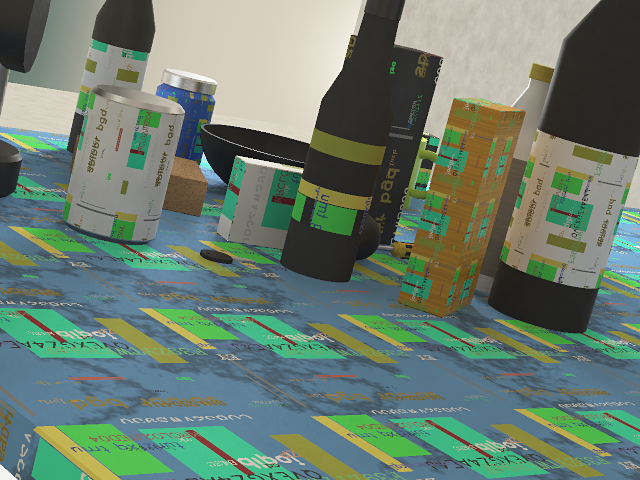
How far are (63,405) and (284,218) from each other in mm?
515

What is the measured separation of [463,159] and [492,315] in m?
0.150

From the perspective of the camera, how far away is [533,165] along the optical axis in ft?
3.828

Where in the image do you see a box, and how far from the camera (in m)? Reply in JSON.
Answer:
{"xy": [259, 202], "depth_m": 1.177}

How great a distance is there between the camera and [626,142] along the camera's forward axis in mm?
1139

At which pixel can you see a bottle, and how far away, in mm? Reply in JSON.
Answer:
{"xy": [345, 154], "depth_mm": 1104}

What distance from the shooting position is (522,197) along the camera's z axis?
46.26 inches

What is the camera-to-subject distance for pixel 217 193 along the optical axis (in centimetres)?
138.6

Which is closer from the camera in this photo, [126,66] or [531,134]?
[531,134]

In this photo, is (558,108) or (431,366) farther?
(558,108)

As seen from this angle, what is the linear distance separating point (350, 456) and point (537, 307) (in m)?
0.464

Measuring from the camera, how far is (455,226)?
3.578 ft

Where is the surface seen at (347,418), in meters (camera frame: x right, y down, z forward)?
(0.016, 0.101, 0.792)

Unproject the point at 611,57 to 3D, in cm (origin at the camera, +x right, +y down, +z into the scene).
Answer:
(23.4, -14.6, 112.1)

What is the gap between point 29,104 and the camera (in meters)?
5.799

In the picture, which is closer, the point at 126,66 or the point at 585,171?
the point at 585,171

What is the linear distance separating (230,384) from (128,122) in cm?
31.1

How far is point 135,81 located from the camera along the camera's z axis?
1386 millimetres

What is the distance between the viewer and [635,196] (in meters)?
4.683
